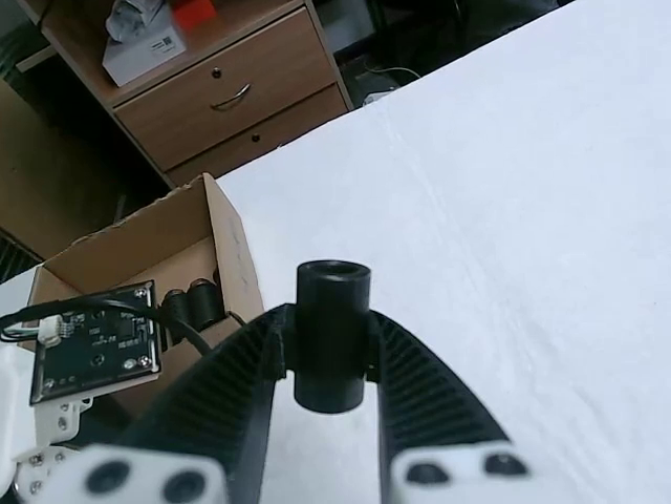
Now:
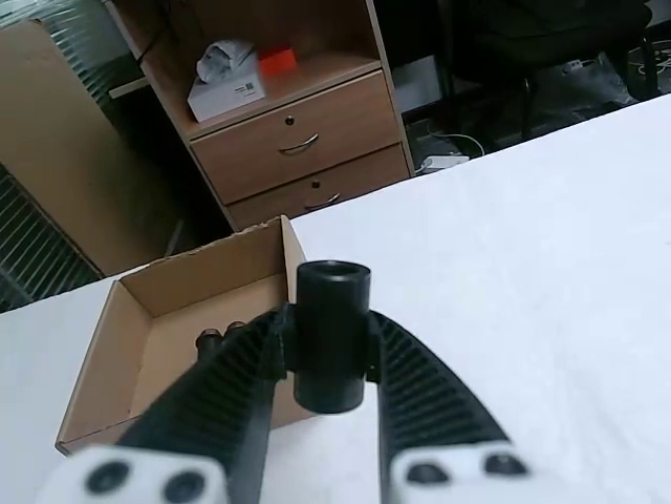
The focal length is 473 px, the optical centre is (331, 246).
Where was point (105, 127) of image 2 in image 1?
[19, 106]
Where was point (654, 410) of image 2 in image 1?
[585, 313]
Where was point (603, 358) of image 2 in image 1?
[533, 270]
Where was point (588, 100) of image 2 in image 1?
[521, 16]
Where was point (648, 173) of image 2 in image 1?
[568, 79]
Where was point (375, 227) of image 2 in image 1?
[307, 172]
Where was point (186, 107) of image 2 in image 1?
[102, 72]
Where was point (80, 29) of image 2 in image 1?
out of view
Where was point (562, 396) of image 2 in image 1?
[497, 313]
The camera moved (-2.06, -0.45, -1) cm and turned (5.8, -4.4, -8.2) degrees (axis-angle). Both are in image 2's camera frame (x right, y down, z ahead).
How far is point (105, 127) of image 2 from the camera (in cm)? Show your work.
Same point in image 1: (19, 106)
Lens distortion: small
With the camera's turn undone = (19, 106) rotated by (-5.8, 4.4, 8.2) degrees = (94, 124)
Shift in x = 94 - 105 = -11 px
Pixels from centre = 94 - 331 = -237 px
Depth = (focal length × move right - pixels from centre × move ahead) / shift = (473 × (-2.06) - (-237) × (-1)) / (-11) = (-974.38 - 237) / (-11) = -1211.38 / (-11) = 110.1 cm
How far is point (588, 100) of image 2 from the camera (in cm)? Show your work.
Same point in image 1: (521, 16)
Lens distortion: small
With the camera's turn undone = (521, 16) rotated by (-5.8, 4.4, 8.2) degrees = (584, 97)
Shift in x = 584 - 588 = -4 px, too small to triangulate
Estimated depth ≈ 127.6 cm
